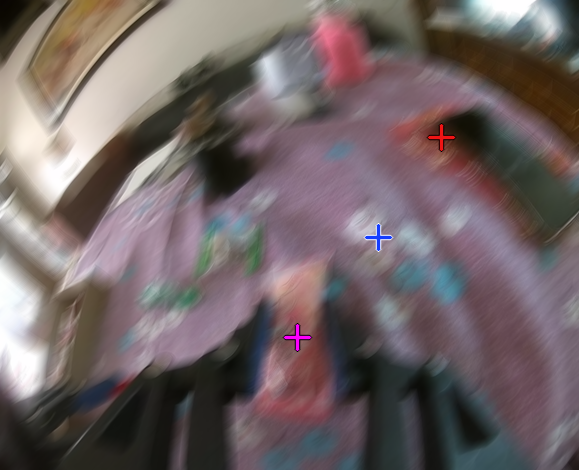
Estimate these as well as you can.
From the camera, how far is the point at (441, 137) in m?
0.163 m
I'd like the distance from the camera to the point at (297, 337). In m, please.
0.106 m
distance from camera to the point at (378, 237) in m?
0.135 m
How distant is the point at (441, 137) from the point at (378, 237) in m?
0.127 m
